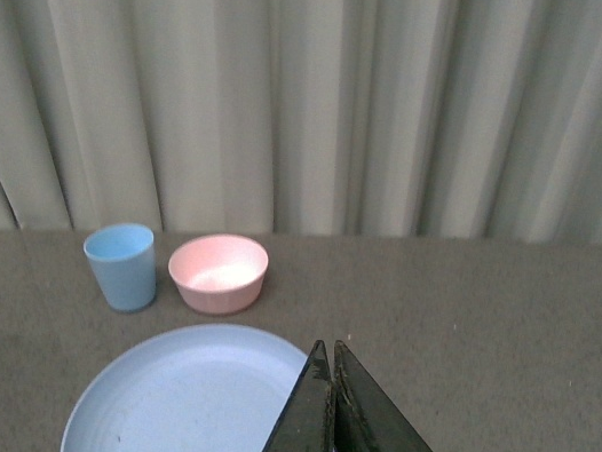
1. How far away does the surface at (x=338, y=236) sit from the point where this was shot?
Approx. 0.702 m
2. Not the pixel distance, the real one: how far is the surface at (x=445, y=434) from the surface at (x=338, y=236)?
Approx. 0.357 m
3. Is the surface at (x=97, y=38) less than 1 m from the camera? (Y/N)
Y
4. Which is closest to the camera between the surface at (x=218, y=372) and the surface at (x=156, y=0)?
The surface at (x=218, y=372)
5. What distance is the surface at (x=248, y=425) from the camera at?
Approx. 0.383 m
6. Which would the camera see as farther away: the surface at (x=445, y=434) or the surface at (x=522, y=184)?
The surface at (x=522, y=184)
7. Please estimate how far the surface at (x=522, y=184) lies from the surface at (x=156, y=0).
Approx. 0.564 m
